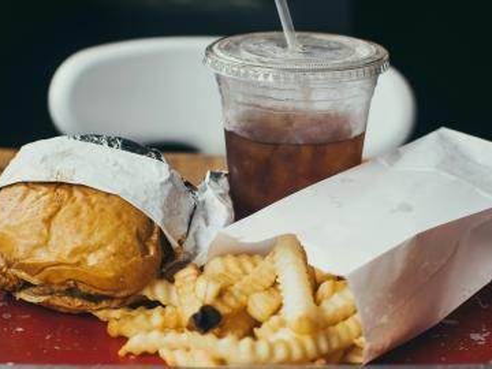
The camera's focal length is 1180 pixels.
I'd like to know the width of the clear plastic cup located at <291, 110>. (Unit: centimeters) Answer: Approximately 10.3 cm.
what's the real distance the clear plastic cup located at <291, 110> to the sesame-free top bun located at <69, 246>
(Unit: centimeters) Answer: Approximately 15.1 cm.
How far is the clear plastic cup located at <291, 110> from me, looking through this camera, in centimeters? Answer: Approximately 64.6 cm.
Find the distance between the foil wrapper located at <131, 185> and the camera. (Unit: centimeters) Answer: Approximately 59.9 cm.
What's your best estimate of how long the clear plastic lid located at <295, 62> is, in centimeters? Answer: Approximately 9.9 cm.
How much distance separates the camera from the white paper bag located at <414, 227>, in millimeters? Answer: Approximately 578 mm.
